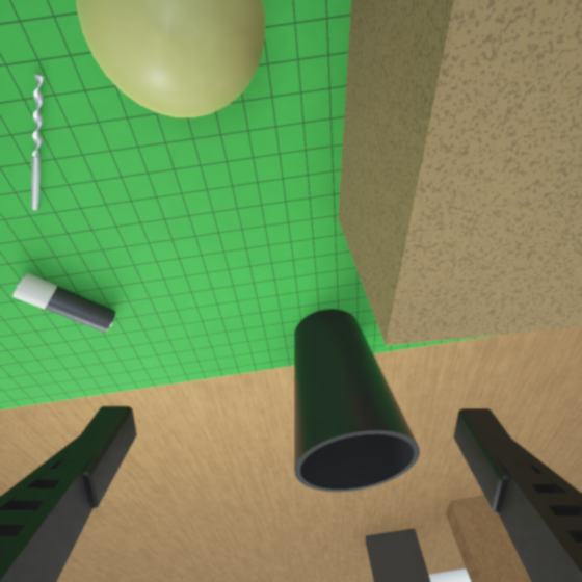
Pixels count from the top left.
What's the camera's distance to the ball at (177, 50)?
Answer:
Approximately 107 mm.
What depth does the camera see the battery at (64, 302) at?
Answer:
Close to 215 mm.
The cup at (343, 408) or the point at (84, 391): which one is nearer the camera?
Answer:
I'd say the cup at (343, 408).
Depth of the point at (311, 40) from the viewer?
Answer:
Around 157 mm.
Along the viewing direction, how far away is the point at (159, 158)?
Answer:
It's about 181 mm away.
